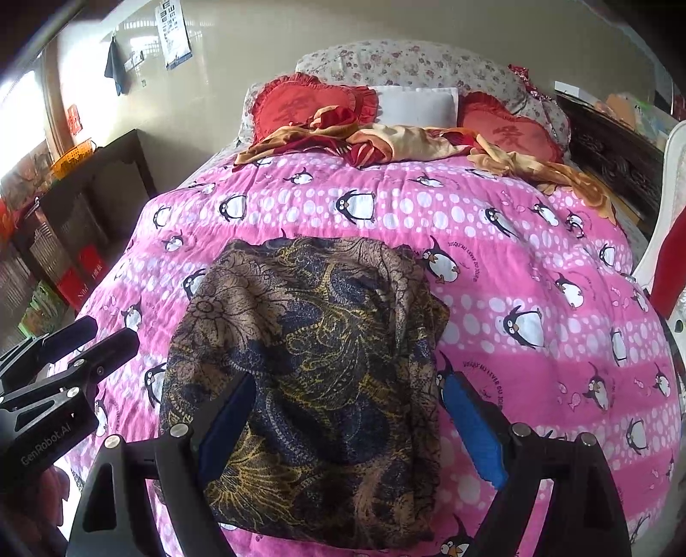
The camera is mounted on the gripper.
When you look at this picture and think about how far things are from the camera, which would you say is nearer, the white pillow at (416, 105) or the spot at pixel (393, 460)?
The spot at pixel (393, 460).
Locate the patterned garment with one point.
(309, 343)
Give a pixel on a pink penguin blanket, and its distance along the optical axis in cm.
(536, 240), 28.6 centimetres
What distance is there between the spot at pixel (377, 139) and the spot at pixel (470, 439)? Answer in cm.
43.5 centimetres.
